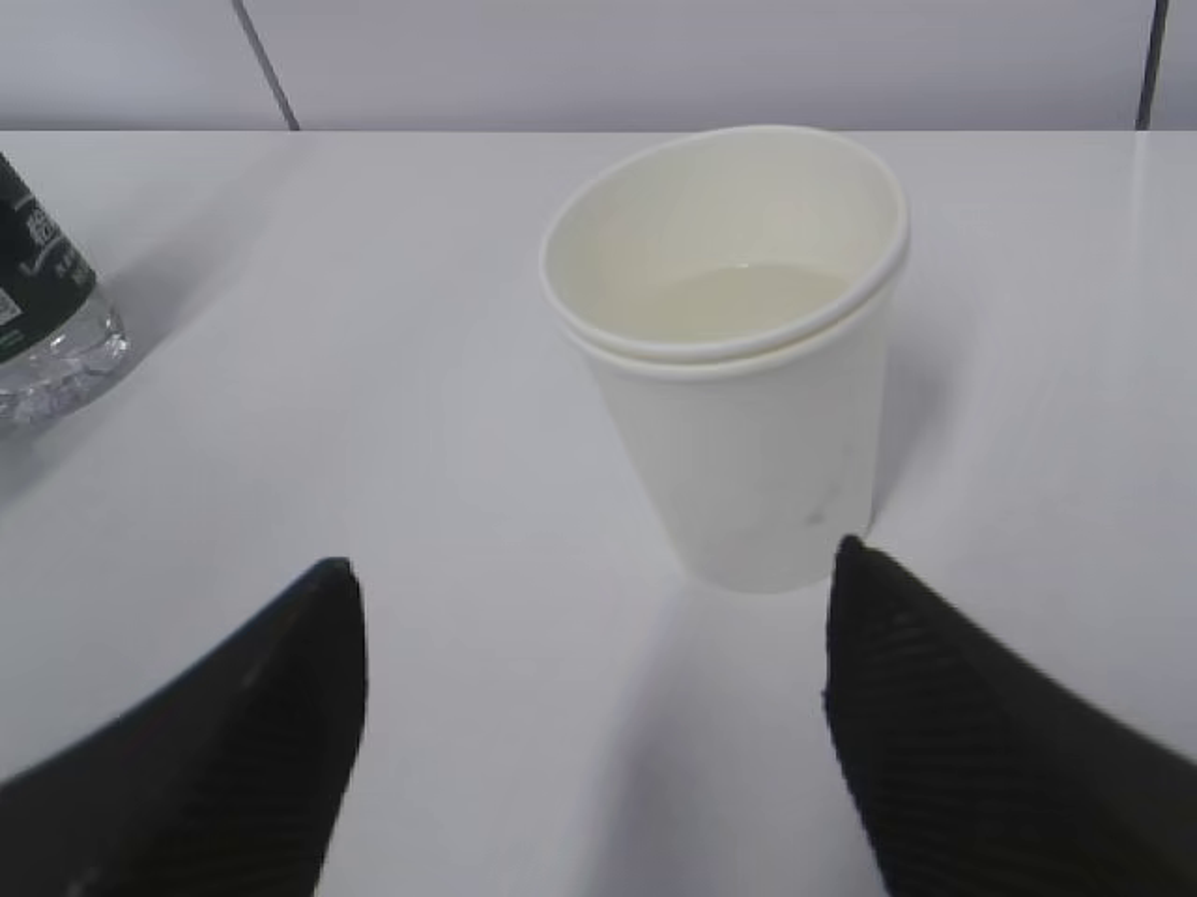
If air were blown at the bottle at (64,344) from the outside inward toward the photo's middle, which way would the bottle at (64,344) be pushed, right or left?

Right

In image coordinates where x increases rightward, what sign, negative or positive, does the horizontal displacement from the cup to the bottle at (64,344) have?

Negative

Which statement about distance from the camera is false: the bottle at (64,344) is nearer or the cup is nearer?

The bottle is nearer

